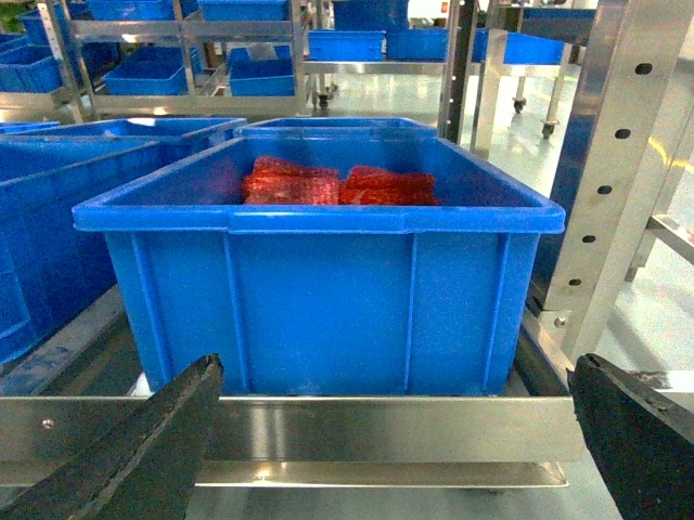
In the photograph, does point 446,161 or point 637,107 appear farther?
point 446,161

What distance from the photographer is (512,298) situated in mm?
330

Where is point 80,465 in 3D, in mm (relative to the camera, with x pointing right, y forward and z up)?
(-42, 66, -30)

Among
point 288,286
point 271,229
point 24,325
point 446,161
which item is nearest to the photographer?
point 271,229

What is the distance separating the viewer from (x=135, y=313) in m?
0.34

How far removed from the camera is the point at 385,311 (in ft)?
1.10

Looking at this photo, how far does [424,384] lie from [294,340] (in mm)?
115

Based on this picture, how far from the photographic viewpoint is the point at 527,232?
0.30m

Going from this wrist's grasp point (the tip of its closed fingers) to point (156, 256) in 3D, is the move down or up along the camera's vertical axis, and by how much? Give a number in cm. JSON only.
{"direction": "up", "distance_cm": 3.2}

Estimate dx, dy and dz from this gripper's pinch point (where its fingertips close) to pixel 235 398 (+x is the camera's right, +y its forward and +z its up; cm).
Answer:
(-9.3, 20.8, -6.9)

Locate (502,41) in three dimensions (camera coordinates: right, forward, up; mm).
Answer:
(320, 933, 493)

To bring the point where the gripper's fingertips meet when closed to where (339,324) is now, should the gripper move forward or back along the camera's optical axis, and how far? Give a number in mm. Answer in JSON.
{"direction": "forward", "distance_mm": 238}

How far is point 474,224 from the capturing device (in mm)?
297

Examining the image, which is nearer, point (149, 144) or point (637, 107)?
point (637, 107)

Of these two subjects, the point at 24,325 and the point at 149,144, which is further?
the point at 149,144

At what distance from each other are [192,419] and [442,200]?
616 mm

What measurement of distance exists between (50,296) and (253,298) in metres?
0.28

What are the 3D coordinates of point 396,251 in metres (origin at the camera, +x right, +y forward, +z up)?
(0.030, 0.312, 0.012)

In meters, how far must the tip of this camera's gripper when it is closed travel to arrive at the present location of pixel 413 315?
0.24

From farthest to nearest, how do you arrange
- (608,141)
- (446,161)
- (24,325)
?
1. (446,161)
2. (24,325)
3. (608,141)

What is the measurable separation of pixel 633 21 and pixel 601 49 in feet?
0.10

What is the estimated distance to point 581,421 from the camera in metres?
0.10

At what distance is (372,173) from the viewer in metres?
0.67

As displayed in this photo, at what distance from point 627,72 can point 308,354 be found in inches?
13.43

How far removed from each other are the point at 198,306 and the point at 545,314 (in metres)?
0.35

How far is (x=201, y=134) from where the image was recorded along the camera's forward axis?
0.83 m

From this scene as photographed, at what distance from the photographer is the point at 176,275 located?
0.32m
